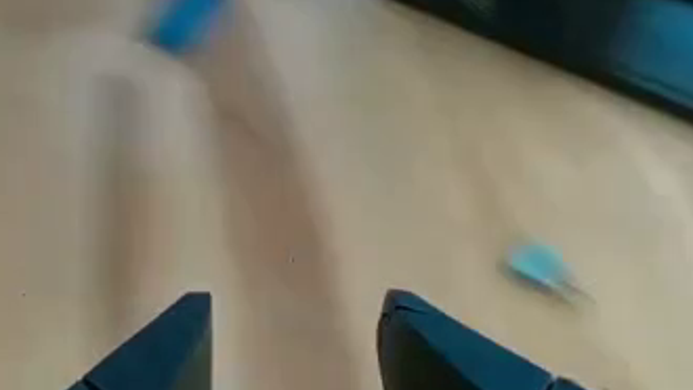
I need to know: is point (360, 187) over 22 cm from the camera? yes
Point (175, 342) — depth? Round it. 8 cm
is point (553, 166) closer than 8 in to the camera no
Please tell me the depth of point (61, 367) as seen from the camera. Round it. 22 cm
